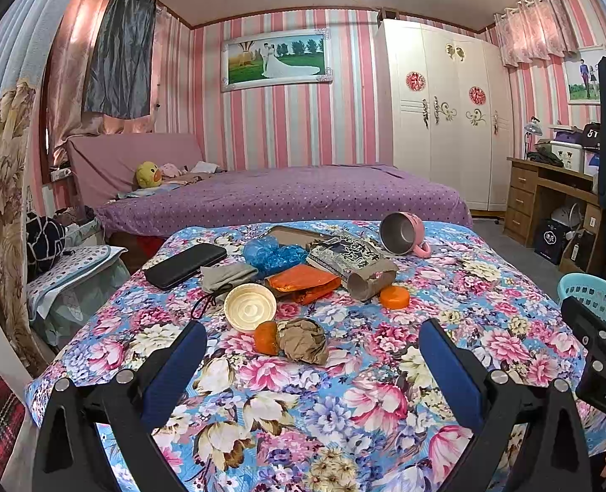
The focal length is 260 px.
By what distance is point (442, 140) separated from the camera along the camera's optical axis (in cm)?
219.1

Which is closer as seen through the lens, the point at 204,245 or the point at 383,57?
the point at 204,245

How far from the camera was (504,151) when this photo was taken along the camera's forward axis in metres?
2.121

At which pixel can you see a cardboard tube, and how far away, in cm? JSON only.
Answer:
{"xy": [370, 280], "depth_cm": 30.4}

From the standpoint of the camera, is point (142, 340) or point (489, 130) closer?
point (142, 340)

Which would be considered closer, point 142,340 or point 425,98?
point 142,340

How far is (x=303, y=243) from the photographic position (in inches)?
19.82

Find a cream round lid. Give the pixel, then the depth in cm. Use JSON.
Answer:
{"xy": [250, 307], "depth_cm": 29.9}

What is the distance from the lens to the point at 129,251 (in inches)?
48.63

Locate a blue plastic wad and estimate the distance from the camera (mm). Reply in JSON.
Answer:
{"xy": [274, 254], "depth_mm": 392}

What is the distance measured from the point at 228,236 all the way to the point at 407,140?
2.271 meters

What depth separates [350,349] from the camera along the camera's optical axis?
0.250 metres

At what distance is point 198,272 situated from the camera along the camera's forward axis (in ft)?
1.376

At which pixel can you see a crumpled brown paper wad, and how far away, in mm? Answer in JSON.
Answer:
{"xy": [304, 341], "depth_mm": 218}

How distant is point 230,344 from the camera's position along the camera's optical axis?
26.2 cm

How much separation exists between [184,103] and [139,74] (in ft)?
3.981

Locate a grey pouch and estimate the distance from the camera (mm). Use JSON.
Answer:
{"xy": [226, 276], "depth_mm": 357}

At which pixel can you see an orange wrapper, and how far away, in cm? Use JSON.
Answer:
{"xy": [304, 282], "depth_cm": 32.6}

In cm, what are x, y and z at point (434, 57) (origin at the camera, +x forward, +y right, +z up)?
(187.2, 131.8, 194.2)

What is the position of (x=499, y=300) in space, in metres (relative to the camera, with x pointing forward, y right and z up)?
(0.285, 0.278, -0.076)

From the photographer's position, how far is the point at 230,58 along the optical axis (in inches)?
97.95

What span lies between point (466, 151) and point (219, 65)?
9.935 feet

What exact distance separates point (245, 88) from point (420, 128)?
6.718 ft
